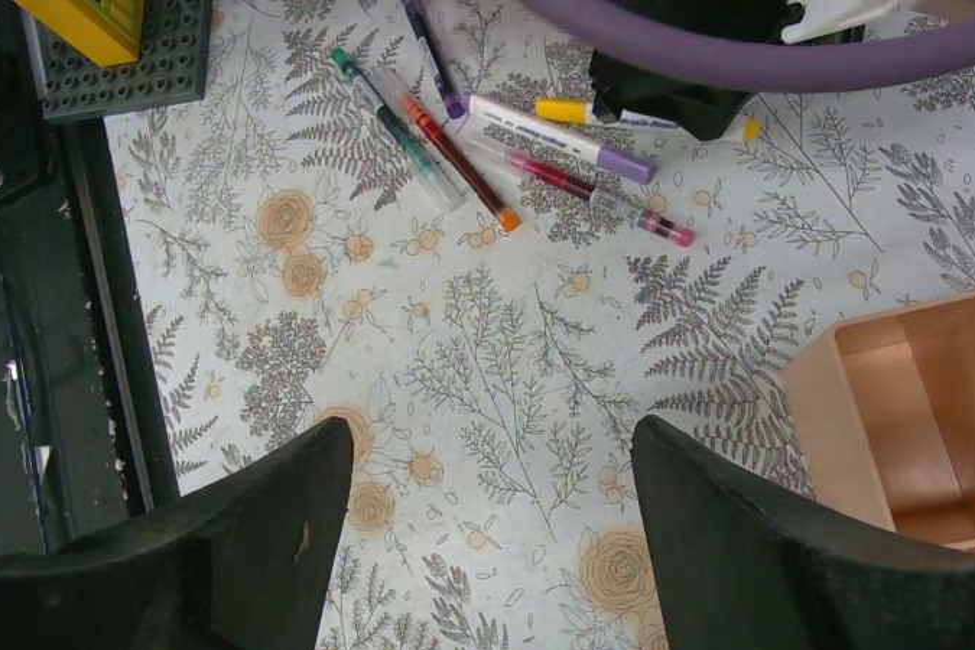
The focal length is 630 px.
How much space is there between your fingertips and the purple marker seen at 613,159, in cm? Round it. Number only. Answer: 24
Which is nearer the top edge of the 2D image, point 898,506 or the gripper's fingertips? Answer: the gripper's fingertips
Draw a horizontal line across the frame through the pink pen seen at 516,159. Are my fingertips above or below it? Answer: below
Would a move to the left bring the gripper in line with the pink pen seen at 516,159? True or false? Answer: false
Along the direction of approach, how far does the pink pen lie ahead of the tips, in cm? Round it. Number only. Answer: 24
